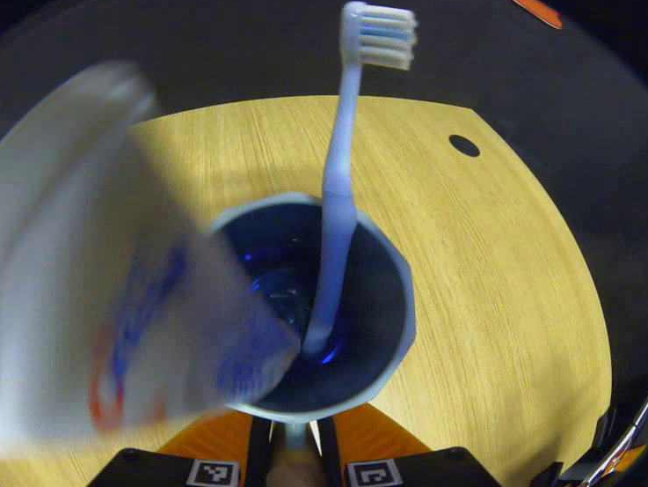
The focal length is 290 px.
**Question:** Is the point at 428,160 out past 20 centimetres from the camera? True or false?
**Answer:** true

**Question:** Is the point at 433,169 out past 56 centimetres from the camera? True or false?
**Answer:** false

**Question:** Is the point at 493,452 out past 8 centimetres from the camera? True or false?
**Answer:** true

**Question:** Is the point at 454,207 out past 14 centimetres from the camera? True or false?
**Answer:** true

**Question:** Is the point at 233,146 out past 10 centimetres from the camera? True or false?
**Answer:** true

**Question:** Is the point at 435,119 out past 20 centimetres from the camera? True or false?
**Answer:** true

